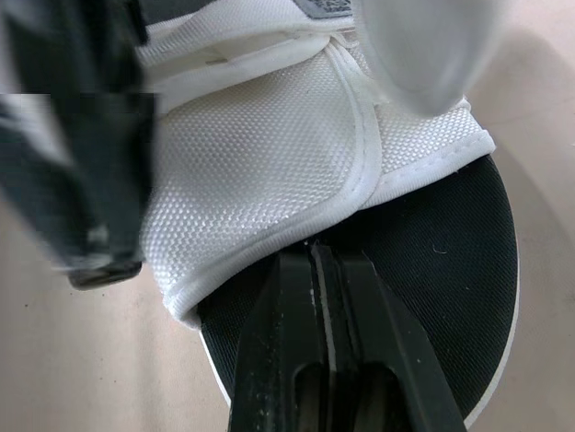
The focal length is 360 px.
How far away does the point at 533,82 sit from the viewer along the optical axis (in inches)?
4.75

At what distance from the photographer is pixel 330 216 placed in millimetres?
89

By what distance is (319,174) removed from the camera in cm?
9.2

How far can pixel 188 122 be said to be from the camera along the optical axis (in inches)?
3.69

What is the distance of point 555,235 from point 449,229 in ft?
0.098

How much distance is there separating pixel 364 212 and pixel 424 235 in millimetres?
17

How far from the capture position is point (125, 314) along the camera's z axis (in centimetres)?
11.5

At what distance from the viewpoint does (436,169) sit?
0.314ft

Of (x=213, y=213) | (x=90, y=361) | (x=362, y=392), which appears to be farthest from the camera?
(x=90, y=361)

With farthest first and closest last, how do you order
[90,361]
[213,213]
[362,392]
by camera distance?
[90,361]
[213,213]
[362,392]

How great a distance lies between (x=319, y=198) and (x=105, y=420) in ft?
0.289

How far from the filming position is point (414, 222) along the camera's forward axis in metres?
0.100

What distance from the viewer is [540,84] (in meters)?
0.120

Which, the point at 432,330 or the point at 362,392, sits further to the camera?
the point at 432,330

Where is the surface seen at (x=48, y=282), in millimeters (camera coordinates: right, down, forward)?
(-86, 24, 129)

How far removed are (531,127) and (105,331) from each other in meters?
0.150

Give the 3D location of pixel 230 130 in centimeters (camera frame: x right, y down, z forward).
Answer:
(-1.5, -2.3, 9.5)

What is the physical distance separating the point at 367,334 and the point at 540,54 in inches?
4.99

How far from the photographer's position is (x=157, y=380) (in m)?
0.103

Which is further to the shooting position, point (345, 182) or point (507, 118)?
point (507, 118)

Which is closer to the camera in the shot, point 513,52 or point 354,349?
point 354,349

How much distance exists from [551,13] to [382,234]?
0.114 meters

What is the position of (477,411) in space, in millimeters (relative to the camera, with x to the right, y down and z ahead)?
(43, 44, 80)
